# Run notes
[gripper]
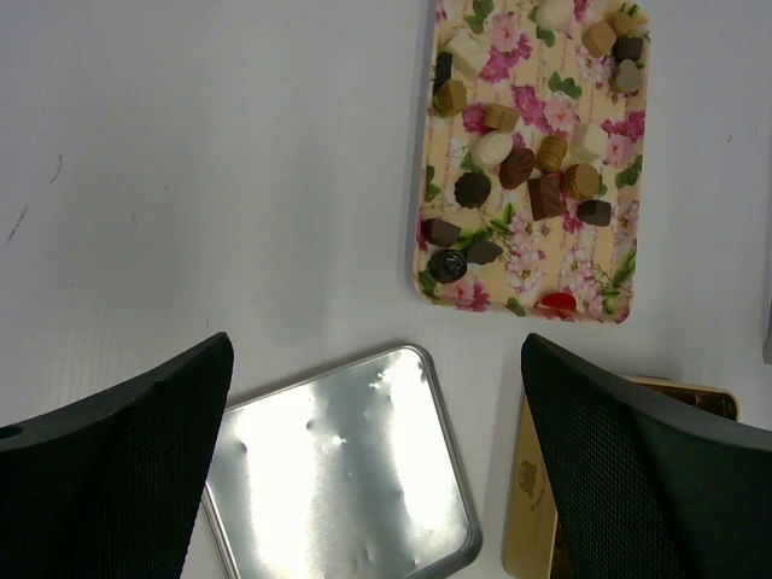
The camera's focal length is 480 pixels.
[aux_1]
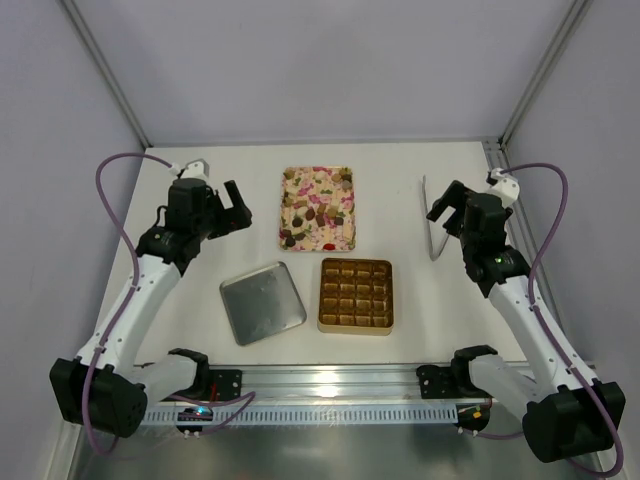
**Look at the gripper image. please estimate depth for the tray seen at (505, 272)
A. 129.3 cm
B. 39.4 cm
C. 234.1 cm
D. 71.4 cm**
B.

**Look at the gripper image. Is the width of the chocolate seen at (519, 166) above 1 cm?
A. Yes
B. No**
A.

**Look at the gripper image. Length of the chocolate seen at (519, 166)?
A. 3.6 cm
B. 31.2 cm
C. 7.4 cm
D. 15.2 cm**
A.

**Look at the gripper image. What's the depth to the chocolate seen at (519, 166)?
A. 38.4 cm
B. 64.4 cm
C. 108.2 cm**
A.

